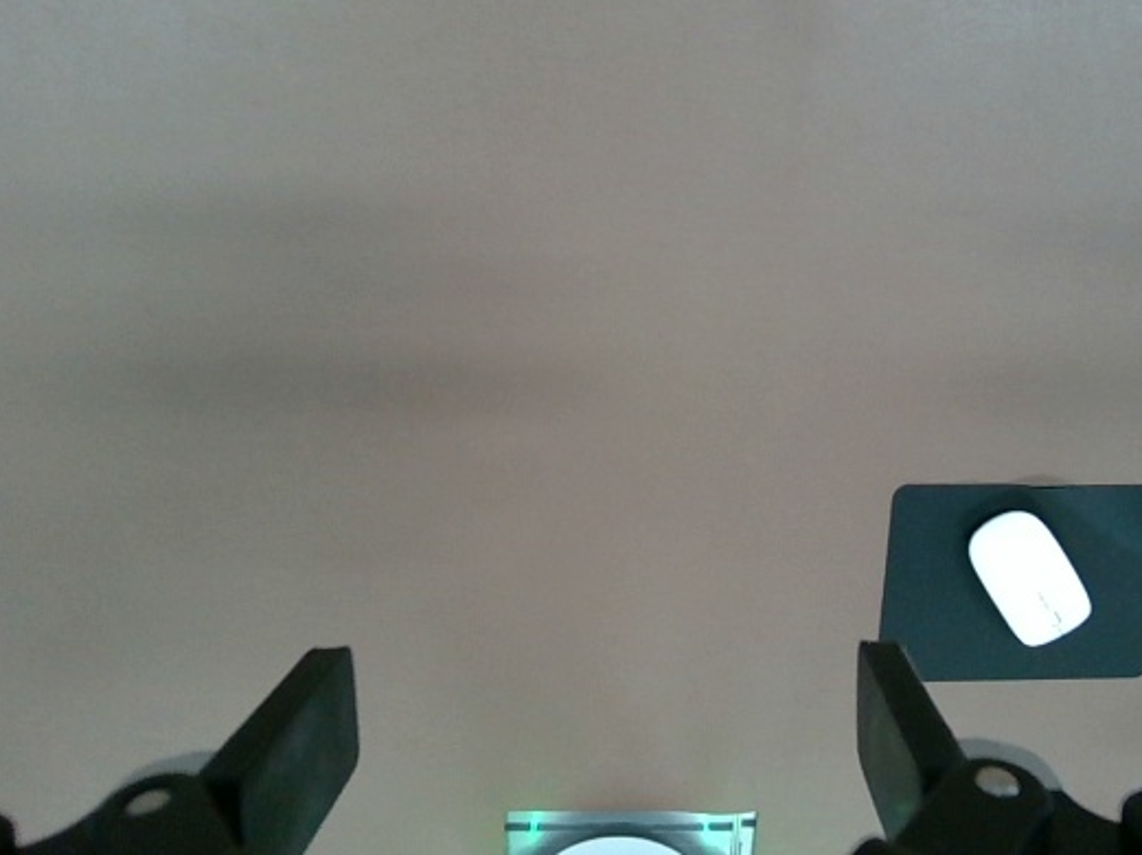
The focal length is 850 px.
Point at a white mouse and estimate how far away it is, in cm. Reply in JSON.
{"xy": [1024, 571], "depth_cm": 57.8}
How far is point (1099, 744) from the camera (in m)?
0.66
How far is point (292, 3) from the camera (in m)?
0.48
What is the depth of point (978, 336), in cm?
54.8
